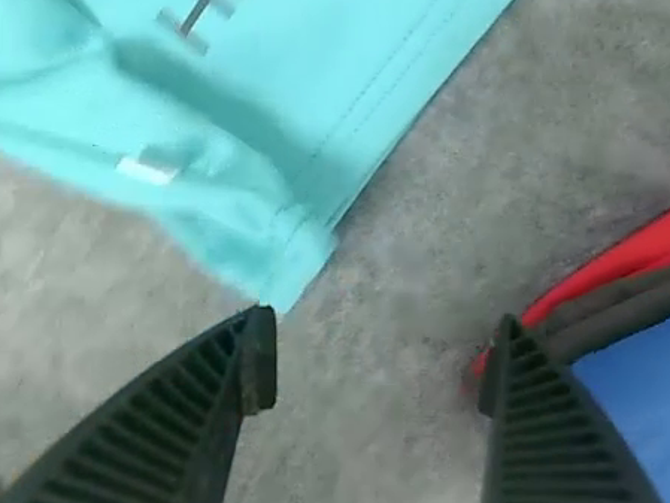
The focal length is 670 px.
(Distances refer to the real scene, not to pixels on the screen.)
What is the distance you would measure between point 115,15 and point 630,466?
0.615 ft

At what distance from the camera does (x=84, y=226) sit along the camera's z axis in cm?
23.1

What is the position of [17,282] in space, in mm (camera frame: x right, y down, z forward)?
(-112, 11, 237)

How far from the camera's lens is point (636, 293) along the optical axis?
0.750ft

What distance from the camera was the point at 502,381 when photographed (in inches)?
4.30

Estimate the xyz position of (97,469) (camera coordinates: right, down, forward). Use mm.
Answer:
(-31, 28, 88)

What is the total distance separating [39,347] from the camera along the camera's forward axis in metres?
0.24

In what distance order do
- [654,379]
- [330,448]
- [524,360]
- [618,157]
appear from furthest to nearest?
[330,448] > [618,157] > [654,379] > [524,360]

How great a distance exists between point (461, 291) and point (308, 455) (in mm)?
90

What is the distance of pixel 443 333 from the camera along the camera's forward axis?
258mm

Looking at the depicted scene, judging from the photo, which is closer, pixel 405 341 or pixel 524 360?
pixel 524 360

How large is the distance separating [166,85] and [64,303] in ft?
0.29

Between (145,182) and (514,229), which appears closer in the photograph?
(145,182)

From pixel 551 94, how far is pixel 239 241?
0.12 metres

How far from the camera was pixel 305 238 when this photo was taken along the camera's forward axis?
0.22m

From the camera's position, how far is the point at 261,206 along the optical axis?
0.22m

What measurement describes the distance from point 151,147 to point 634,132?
6.46 inches

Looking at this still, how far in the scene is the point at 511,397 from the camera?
0.10m

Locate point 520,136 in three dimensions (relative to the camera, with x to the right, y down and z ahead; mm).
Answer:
(64, -40, 231)

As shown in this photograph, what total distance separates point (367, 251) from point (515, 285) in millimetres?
58

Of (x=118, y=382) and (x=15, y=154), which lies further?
(x=118, y=382)

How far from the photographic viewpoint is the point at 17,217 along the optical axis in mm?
228

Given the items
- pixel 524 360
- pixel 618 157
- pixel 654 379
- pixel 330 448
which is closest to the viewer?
pixel 524 360
